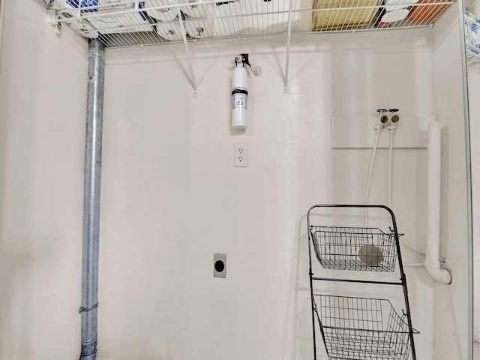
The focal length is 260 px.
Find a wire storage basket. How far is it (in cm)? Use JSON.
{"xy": [354, 248], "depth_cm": 120.8}
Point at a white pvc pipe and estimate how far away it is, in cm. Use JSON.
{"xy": [435, 205], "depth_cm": 108.1}
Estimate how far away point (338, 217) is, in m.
1.223
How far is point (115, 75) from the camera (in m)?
1.390
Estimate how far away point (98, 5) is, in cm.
112.0
